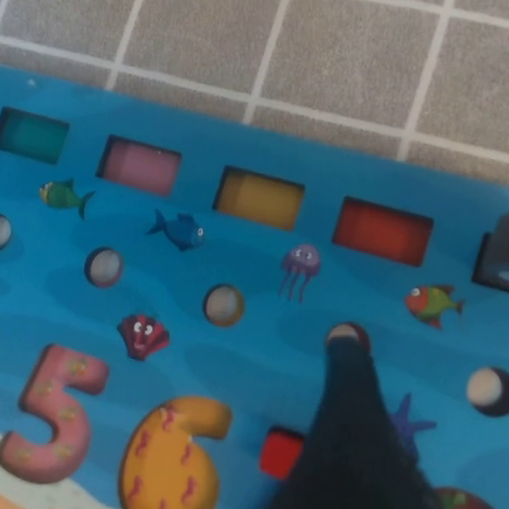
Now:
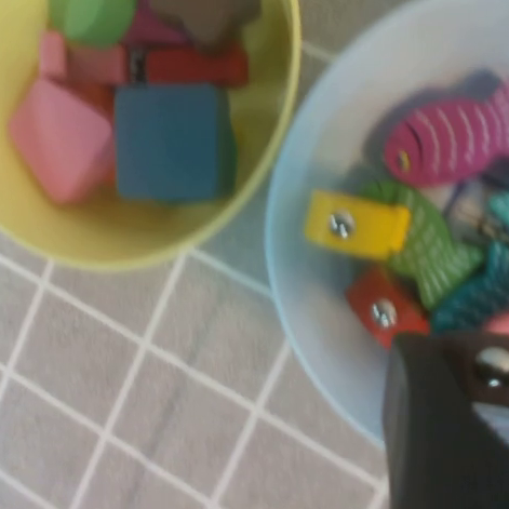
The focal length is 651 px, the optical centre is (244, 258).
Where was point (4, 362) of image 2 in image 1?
out of view
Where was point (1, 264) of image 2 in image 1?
out of view
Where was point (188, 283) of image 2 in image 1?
out of view
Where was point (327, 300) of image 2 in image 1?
out of view
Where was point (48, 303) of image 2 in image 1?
out of view
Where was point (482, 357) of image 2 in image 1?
moved
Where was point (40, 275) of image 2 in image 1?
out of view
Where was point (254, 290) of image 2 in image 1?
out of view
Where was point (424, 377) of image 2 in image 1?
on the gripper
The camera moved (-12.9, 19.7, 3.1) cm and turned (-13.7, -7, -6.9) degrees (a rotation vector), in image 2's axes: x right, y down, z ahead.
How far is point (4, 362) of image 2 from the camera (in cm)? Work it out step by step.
Same point in image 1: out of view, so can't triangulate
Depth by eye ≈ 26.9 cm
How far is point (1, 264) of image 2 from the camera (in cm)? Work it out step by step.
Same point in image 1: out of view, so can't triangulate
Depth by eye ≈ 26.7 cm
